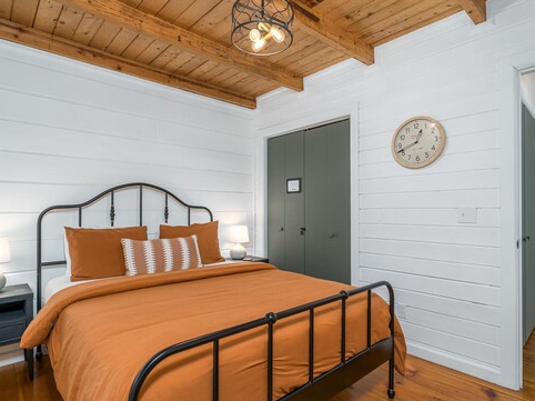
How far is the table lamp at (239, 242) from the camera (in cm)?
376.4
